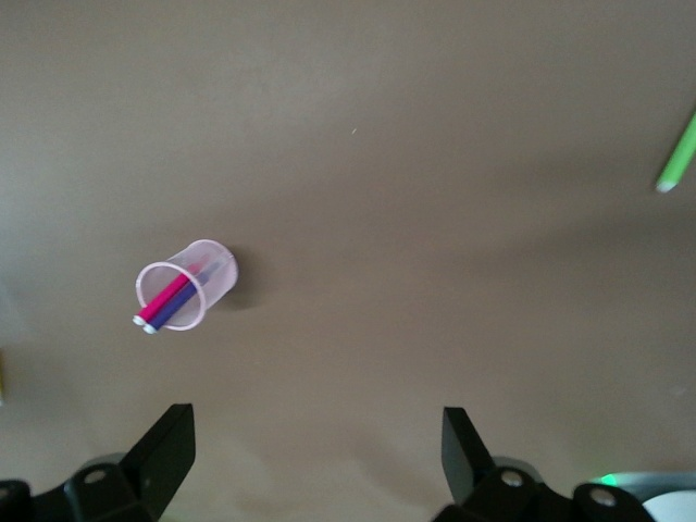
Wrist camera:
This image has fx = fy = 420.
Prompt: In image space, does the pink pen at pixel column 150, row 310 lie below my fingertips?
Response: No.

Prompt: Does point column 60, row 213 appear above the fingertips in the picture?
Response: Yes.

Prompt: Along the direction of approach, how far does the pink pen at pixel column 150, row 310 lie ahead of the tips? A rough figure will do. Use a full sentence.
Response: The approach depth from the fingertips to the pink pen at pixel column 150, row 310 is about 34 cm.

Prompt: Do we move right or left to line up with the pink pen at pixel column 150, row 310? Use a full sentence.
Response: Relative to my fingers, the pink pen at pixel column 150, row 310 is on my left.

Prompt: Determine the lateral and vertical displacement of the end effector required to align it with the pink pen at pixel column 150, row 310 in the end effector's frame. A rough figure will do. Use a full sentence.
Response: Move the gripper 23 cm to the left and 4 cm down.

